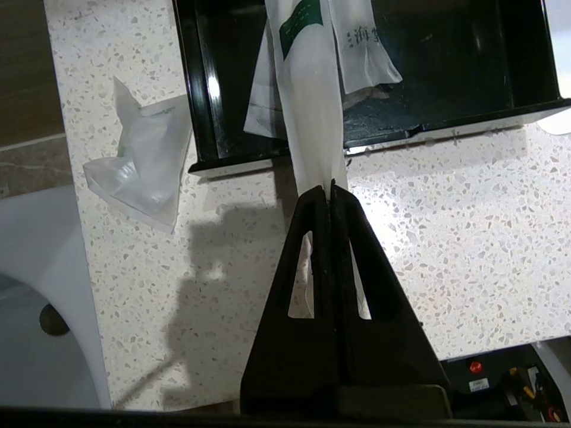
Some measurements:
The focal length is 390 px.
Prompt: Which one is closer to the lens, the spot at [491, 405] or the crumpled short packet at [143, 163], in this image?
Response: the crumpled short packet at [143, 163]

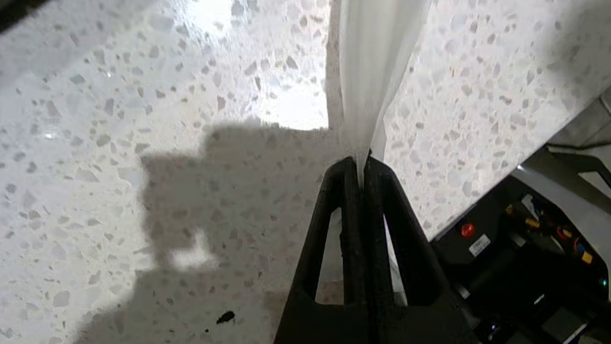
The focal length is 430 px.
Prompt: Which one is closer to the lens, the spot at [576, 252] or the spot at [439, 206], in this image?
Response: the spot at [439, 206]

